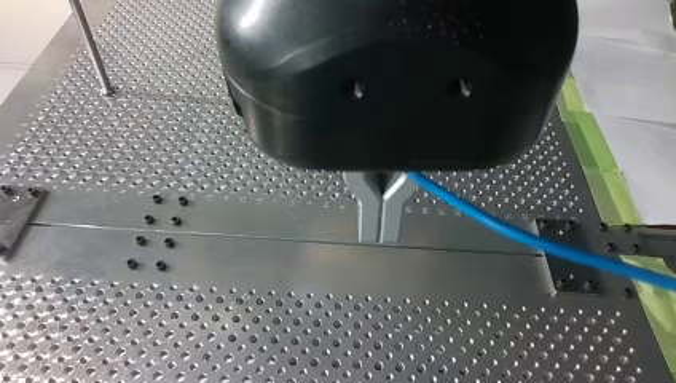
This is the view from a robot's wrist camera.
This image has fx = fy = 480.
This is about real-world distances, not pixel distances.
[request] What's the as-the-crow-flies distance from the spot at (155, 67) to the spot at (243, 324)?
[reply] From the spot at (155, 67) to the spot at (243, 324) it is 45.8 centimetres.
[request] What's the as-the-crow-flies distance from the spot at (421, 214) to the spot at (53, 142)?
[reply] From the spot at (421, 214) to the spot at (53, 142) it is 47.4 centimetres.
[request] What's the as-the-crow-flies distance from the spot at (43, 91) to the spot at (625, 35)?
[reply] From the spot at (43, 91) to the spot at (625, 35) it is 97.3 centimetres.
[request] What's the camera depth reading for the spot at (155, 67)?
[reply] Measured from the camera, the spot at (155, 67) is 73.6 centimetres away.
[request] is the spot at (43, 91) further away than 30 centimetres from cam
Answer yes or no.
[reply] yes
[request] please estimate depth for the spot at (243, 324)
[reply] From the lens, the spot at (243, 324) is about 47.4 centimetres away.
